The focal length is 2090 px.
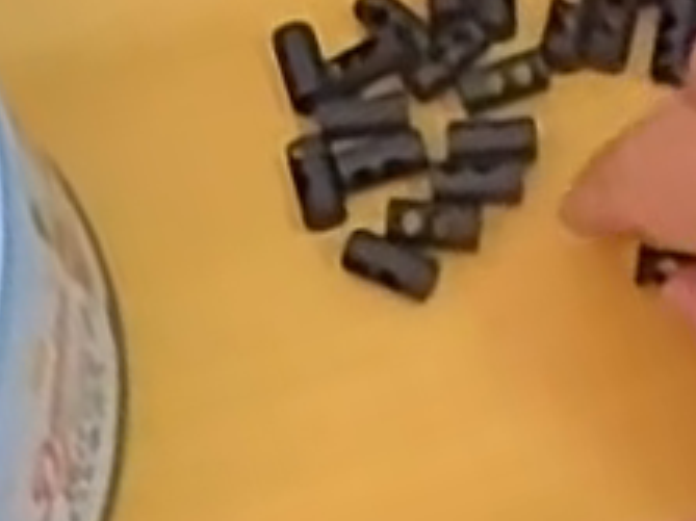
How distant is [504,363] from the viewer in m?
0.398

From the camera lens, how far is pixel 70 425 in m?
0.369

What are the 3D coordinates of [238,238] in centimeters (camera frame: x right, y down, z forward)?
(-2.1, -0.4, 41.3)

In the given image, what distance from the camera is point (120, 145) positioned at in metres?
0.421

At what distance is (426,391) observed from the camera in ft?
1.310

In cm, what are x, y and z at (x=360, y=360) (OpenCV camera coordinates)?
(0.3, 1.9, 40.2)

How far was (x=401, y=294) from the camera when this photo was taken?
15.92 inches

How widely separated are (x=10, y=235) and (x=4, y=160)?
0.013 m

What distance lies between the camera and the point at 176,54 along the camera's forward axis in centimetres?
42.9

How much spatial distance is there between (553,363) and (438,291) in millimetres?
27

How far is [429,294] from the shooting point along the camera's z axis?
0.404 metres

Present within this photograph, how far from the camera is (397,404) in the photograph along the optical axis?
1.309 ft

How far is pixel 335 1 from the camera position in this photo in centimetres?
43.4

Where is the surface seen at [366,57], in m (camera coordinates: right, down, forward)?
(0.004, -0.041, 0.428)

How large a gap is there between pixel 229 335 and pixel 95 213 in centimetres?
3.7

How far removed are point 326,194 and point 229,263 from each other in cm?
2.3
